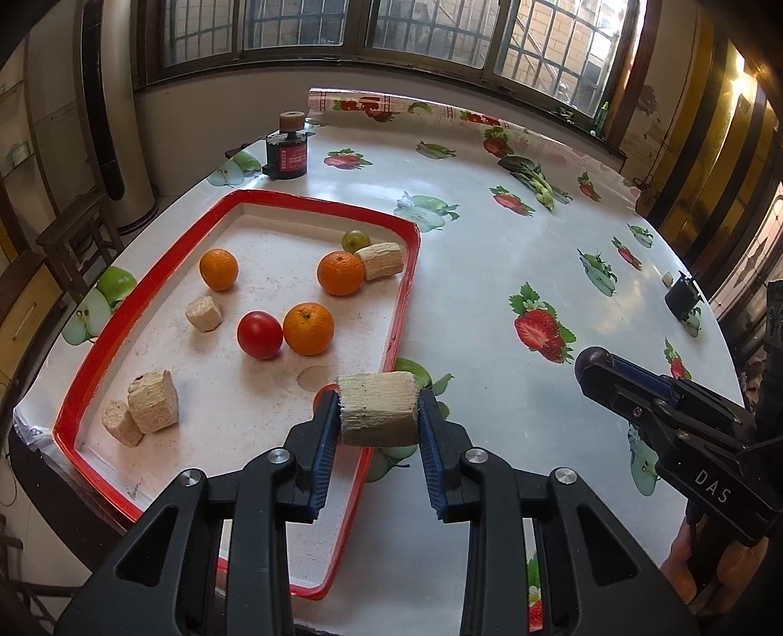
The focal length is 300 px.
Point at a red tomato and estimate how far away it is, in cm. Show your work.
Location: (259, 334)
Opposite edges: (249, 355), (270, 314)
Size in the image = sqrt((270 - 249)**2 + (355 - 314)**2) = 46 px
Real size ~ 3.0 cm
Distance from the camera = focal length * real size / size in the image = 300 * 3.0 / 46 = 19.6 cm
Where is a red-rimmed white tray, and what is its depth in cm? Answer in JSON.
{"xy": [240, 405], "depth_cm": 17.4}
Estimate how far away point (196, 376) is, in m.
0.18
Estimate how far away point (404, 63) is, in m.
1.00
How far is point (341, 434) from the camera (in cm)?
11.1
